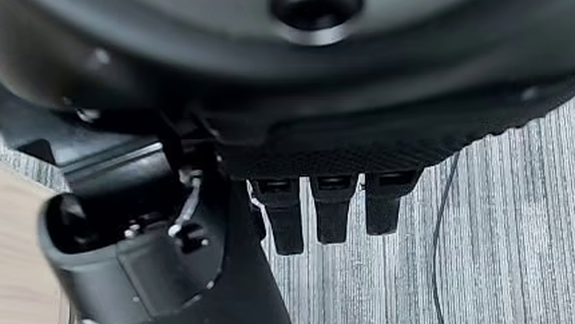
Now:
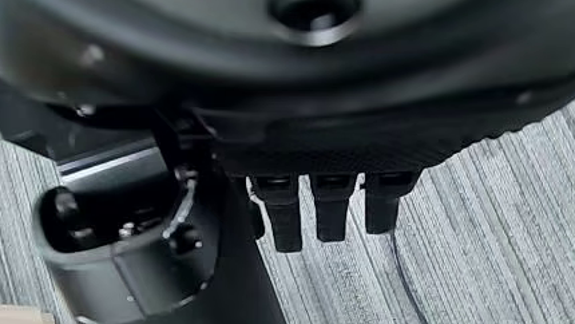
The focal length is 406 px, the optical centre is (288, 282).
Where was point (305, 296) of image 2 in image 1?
[312, 273]
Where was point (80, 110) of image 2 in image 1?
on the gripper
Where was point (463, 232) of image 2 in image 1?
[481, 263]
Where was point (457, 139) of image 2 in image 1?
on the gripper
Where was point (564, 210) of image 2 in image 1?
out of view
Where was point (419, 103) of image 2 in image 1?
on the gripper
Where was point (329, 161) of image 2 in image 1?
on the gripper
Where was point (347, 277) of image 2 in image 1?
[356, 268]
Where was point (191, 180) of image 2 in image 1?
on the gripper
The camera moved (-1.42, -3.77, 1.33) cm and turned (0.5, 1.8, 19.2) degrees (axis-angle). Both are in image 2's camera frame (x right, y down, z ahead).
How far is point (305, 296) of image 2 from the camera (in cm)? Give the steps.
Same point in image 1: (312, 273)
Lens distortion: small
With the camera's turn undone = (312, 273) rotated by (-0.5, -1.8, -19.2) degrees = (296, 271)
Parallax in y = 271 - 296 = -25 px
Pixels from centre = 271 - 282 = -11 px
Depth = (focal length × move down - pixels from centre × move ahead) / parallax = (406 × (-3.77) - (-11) × 1.33) / (-25) = (-1530.62 - (-14.63)) / (-25) = -1515.99 / (-25) = 60.6 cm
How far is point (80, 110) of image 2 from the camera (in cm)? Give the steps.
Same point in image 1: it moves with the camera, so can't triangulate
Estimated depth ≈ 5.7 cm
